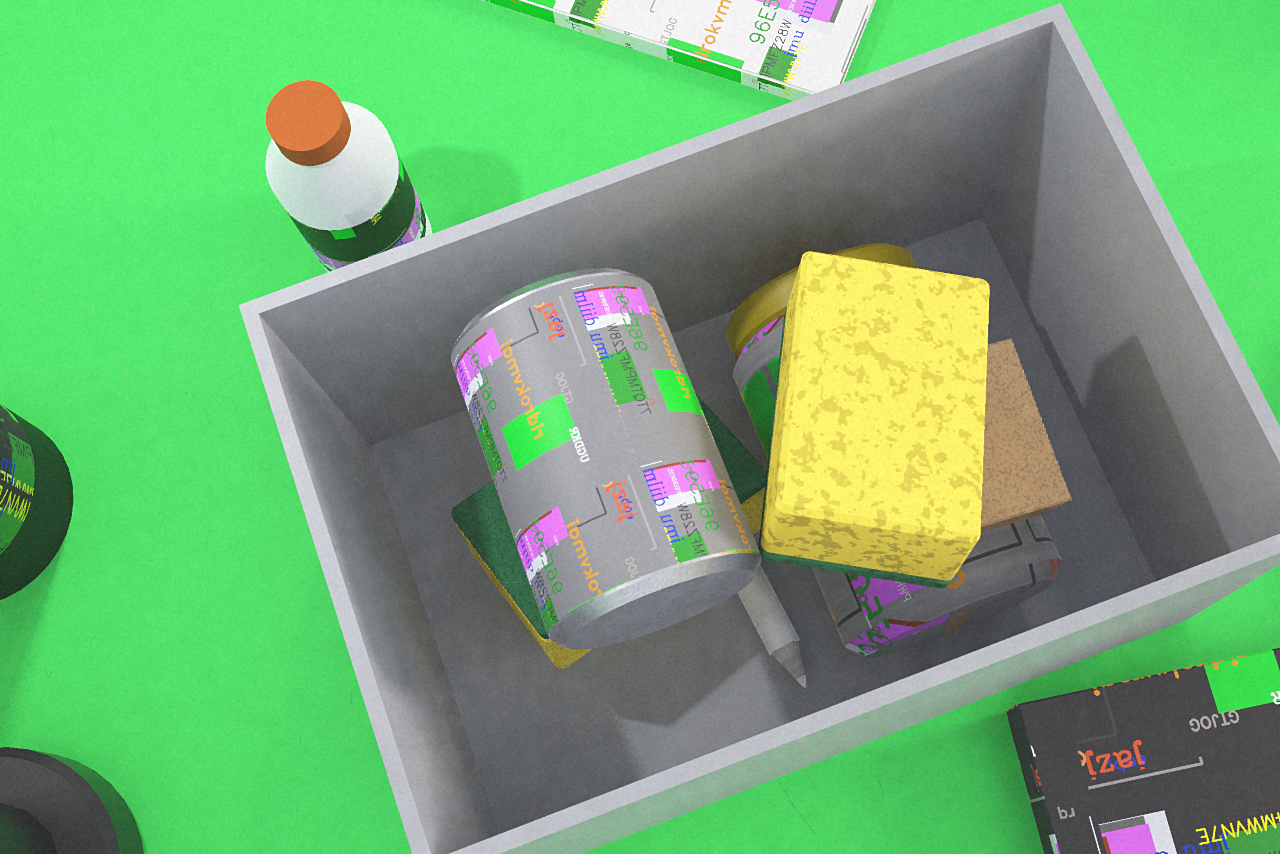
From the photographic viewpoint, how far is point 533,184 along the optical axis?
72.4 cm

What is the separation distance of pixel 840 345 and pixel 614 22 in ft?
0.915

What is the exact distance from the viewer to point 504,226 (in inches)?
21.14

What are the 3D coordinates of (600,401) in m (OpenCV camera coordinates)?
(-0.012, -0.008, 0.498)

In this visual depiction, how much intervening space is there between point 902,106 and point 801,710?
24.7 cm

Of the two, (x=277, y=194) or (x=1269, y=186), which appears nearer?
(x=277, y=194)

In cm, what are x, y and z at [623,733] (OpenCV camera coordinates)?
(-0.7, 12.6, 65.0)

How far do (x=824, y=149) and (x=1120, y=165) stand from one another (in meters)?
0.104

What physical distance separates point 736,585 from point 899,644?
0.120 meters

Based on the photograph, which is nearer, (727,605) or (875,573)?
(875,573)

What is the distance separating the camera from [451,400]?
2.214 ft

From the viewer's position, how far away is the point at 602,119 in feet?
2.399

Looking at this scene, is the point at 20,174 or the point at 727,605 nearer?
the point at 727,605

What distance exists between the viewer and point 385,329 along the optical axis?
581 millimetres

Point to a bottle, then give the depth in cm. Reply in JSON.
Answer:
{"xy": [339, 176], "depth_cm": 62.0}

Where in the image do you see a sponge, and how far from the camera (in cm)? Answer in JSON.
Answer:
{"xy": [878, 422], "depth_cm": 50.3}

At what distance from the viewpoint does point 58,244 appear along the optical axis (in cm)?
73.1

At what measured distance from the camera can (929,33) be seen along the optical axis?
2.405 feet

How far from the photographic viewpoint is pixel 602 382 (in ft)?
1.643
